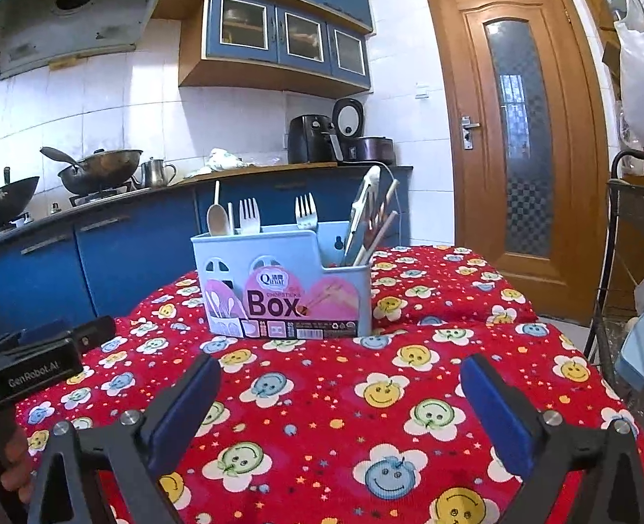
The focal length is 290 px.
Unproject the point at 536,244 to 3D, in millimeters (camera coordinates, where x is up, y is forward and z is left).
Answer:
(98, 1174, -1071)

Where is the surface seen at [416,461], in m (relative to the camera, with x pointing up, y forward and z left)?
(-0.108, 0.125, -0.050)

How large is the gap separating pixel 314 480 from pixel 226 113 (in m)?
1.541

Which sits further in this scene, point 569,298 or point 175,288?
point 569,298

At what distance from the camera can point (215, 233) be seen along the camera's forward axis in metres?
0.328

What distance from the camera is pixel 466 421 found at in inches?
5.74

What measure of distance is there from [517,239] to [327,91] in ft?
4.541

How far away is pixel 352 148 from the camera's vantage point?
60.39 inches

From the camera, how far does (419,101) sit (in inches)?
55.83

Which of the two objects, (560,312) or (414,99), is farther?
(414,99)

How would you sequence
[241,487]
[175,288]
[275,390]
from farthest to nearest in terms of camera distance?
[175,288], [275,390], [241,487]

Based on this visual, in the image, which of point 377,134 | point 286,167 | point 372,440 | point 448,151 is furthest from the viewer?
point 377,134

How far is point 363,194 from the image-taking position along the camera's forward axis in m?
0.306

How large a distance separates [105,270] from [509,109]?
1.744 metres

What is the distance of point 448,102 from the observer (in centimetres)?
128.5

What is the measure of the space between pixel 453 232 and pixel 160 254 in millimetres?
1425

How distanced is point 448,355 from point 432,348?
17mm

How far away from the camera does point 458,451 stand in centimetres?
12.5

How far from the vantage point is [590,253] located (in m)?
0.962

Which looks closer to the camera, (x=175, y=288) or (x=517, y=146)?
(x=175, y=288)

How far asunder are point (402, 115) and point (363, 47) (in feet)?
1.806

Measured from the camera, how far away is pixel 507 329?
0.237 meters

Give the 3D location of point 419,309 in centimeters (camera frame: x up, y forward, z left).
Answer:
(-5.4, 31.7, -11.1)
